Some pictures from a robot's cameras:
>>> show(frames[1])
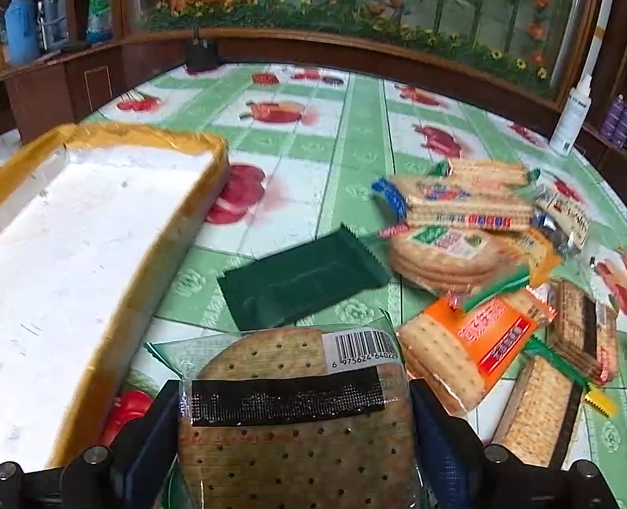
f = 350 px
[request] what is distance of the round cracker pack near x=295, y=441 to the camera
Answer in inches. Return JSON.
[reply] {"value_in": 3.5}
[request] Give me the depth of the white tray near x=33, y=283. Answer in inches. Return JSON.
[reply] {"value_in": 6.9}
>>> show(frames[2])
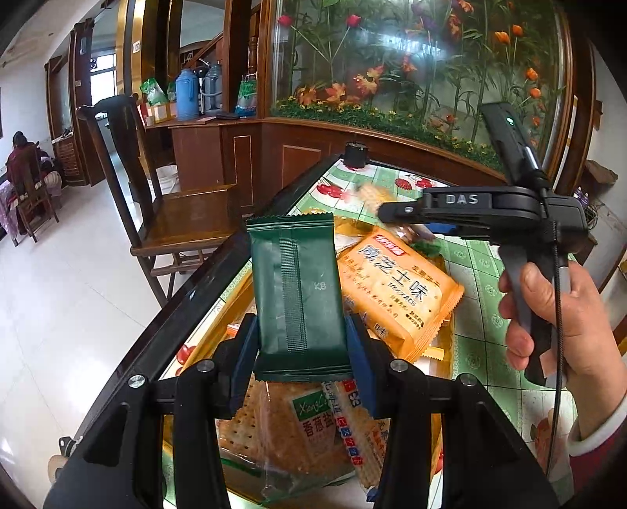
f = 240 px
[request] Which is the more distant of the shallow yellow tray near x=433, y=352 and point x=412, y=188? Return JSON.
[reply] {"value": "point x=412, y=188"}
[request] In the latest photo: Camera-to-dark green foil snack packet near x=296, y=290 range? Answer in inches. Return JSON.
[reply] {"value_in": 4.7}
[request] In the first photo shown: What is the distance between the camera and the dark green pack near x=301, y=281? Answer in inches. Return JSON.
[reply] {"value_in": 7.8}
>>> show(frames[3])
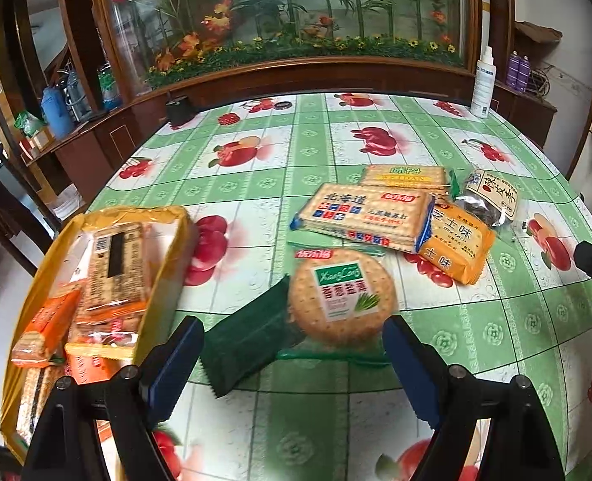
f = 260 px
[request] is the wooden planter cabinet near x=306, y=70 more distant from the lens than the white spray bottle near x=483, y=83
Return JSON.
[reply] {"value": true}
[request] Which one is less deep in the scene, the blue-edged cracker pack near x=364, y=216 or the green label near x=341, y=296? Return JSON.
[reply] {"value": "green label"}
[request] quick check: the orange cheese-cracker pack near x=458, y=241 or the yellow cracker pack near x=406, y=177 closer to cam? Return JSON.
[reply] {"value": "orange cheese-cracker pack"}
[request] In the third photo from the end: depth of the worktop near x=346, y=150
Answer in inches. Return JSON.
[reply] {"value_in": 13.4}
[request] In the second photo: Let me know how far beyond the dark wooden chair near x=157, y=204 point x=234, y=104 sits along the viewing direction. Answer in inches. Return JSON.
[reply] {"value_in": 12.7}
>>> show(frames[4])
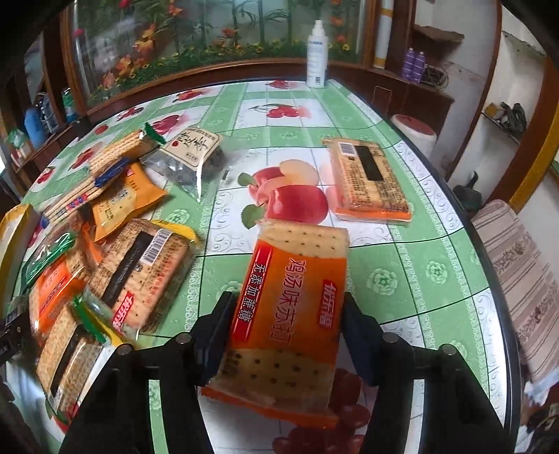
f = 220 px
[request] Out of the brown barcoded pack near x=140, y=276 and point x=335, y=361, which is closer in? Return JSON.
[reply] {"value": "point x=335, y=361"}
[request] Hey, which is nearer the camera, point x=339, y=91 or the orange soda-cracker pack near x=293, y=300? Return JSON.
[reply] {"value": "orange soda-cracker pack near x=293, y=300"}
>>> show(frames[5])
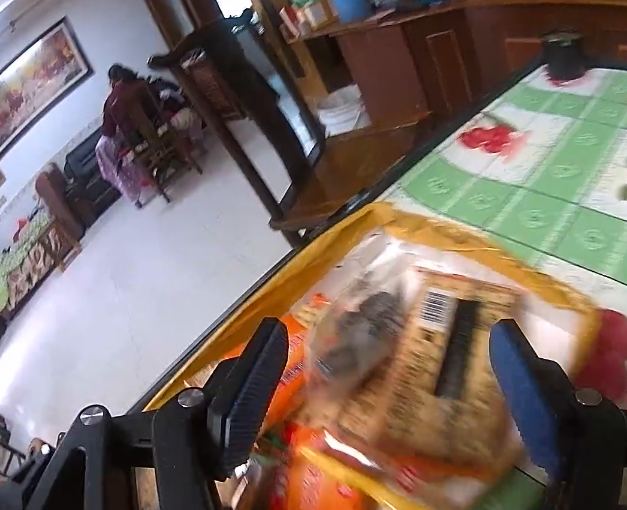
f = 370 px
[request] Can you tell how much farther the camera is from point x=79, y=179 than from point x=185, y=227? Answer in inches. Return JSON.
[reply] {"value_in": 49.4}
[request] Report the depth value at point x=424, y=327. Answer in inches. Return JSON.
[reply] {"value_in": 7.0}
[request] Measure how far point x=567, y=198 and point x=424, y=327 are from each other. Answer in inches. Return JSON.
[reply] {"value_in": 7.0}
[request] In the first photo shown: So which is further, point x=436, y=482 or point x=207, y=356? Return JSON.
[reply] {"value": "point x=207, y=356"}
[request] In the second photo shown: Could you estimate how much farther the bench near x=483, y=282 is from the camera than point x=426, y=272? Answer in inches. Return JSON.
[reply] {"value_in": 4.7}
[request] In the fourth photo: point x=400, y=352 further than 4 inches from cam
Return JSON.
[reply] {"value": false}
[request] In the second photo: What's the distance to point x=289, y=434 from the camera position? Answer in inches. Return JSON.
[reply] {"value_in": 4.2}
